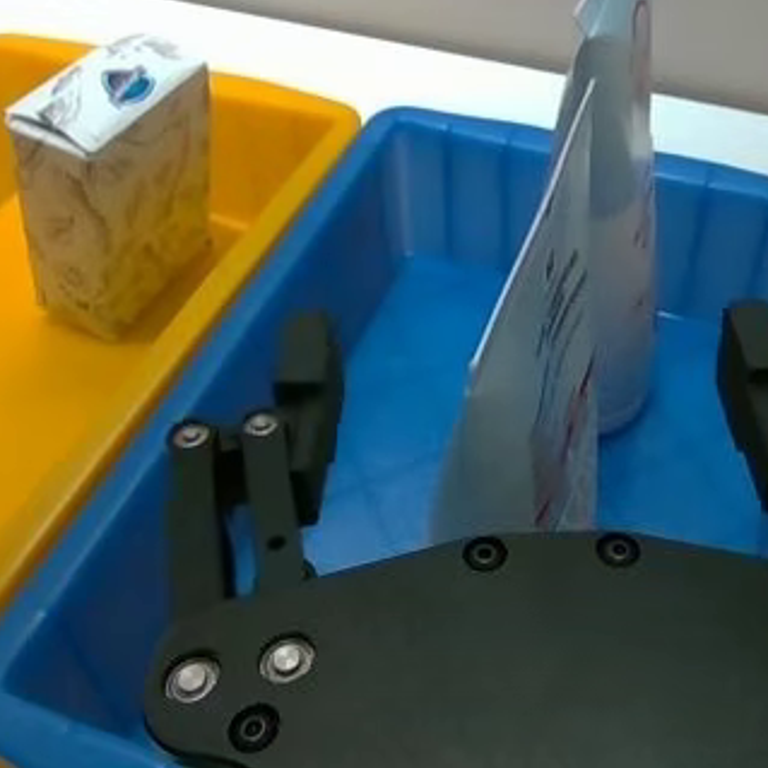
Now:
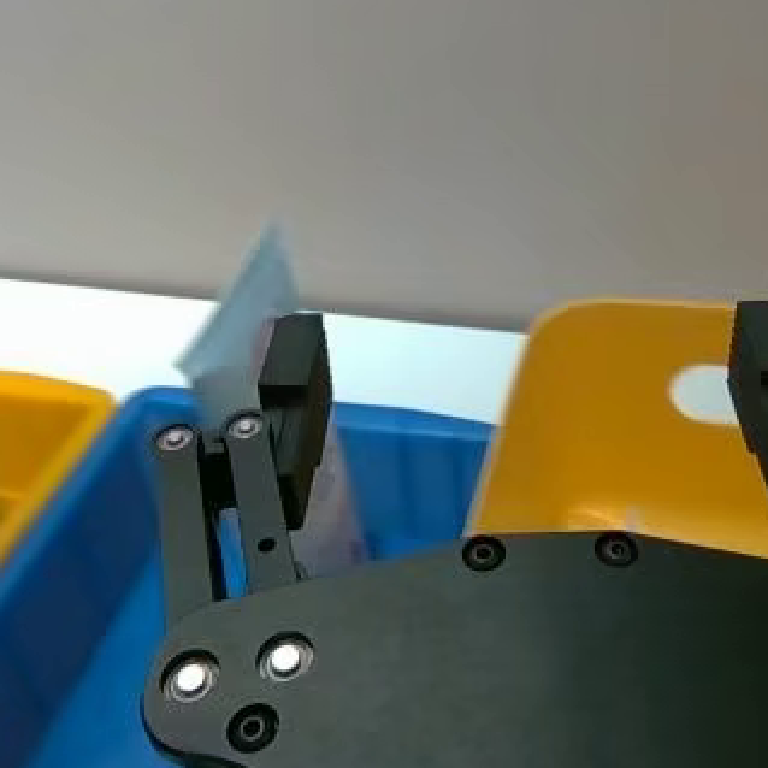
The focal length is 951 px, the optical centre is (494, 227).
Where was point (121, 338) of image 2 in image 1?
[321, 75]
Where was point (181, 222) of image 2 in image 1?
out of view
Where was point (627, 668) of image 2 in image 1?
on the gripper
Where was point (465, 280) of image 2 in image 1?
[721, 50]
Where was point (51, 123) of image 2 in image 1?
out of view
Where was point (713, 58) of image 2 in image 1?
out of view
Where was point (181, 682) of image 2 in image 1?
on the gripper
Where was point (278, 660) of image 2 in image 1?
on the gripper
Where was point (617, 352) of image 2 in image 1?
out of view
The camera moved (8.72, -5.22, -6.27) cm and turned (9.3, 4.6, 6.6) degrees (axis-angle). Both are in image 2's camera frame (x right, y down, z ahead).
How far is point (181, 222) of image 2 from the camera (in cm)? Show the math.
Same point in image 1: out of view, so can't triangulate
Depth by eye ≈ 58.0 cm
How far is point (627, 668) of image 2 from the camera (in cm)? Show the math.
Same point in image 1: it moves with the camera, so can't triangulate
Depth by eye ≈ 10.3 cm
